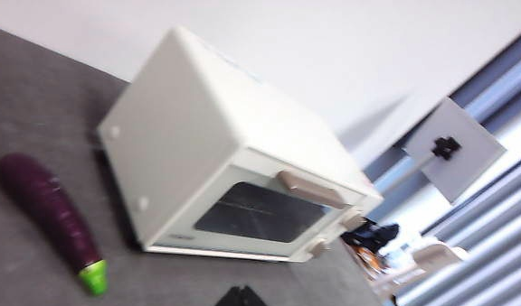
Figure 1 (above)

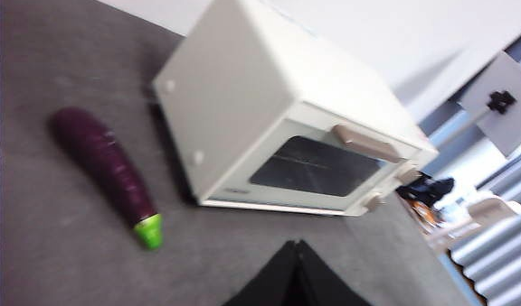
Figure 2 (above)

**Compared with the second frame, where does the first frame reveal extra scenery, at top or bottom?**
Top.

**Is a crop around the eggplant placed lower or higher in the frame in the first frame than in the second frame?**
Lower.

